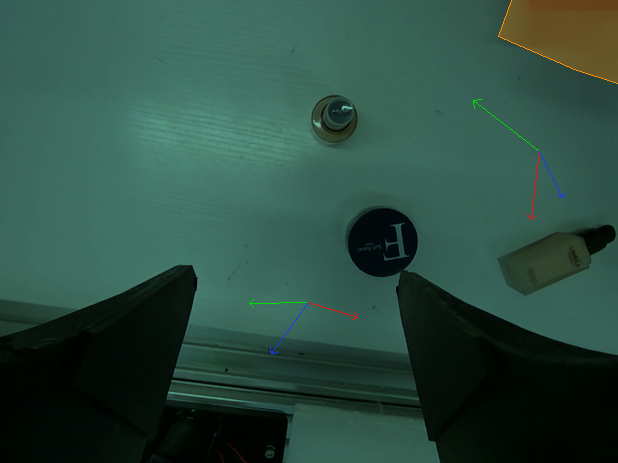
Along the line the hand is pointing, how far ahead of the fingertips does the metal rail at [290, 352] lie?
71 millimetres more.
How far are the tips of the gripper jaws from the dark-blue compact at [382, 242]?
It measures 202 millimetres.
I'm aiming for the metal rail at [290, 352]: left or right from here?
Left!
